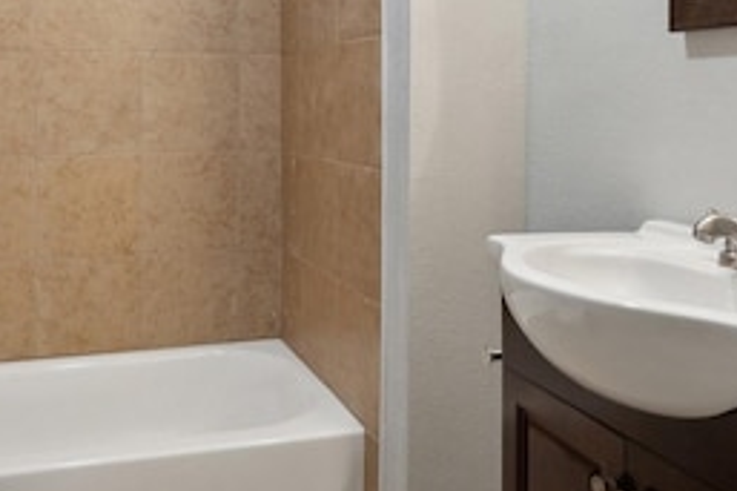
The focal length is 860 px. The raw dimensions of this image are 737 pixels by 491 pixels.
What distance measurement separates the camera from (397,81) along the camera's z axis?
190cm

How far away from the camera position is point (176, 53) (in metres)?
2.57

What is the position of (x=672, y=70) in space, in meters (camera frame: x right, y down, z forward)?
(0.53, -0.32, 1.54)

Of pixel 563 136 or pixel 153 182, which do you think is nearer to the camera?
pixel 563 136

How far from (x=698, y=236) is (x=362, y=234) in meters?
0.96

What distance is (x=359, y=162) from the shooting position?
2.10 m

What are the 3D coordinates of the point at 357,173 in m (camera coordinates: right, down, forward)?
(-0.03, -0.18, 2.12)

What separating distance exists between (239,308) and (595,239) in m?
1.51

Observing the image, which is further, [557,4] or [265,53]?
[265,53]

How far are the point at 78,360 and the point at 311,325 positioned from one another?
702mm

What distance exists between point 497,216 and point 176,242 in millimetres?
1129

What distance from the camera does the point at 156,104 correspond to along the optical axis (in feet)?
8.45

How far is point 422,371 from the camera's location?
6.44 ft

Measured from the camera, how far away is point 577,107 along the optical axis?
1.80m

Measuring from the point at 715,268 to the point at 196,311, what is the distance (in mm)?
1770

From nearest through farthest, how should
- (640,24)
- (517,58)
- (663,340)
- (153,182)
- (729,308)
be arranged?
(663,340), (729,308), (640,24), (517,58), (153,182)

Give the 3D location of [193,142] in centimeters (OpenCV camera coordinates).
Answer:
(-55, -33, 264)

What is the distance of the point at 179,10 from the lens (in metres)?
2.55

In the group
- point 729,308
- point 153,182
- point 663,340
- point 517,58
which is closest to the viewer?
point 663,340

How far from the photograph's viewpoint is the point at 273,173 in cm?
274

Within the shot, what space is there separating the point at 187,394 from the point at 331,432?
2.21ft

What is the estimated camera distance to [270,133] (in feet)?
8.91
